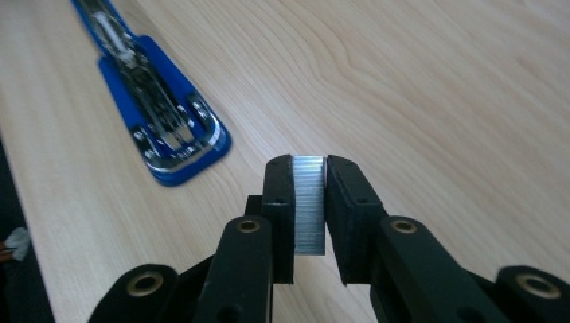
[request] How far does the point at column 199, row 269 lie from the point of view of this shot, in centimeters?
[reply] 6.6 cm
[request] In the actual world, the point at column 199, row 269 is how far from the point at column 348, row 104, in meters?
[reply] 0.174 m
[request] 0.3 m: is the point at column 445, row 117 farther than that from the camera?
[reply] No
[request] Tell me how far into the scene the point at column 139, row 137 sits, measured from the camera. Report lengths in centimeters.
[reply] 19.4 cm
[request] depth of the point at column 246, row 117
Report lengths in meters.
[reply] 0.214 m
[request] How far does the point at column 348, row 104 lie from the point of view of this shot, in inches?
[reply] 8.4 in
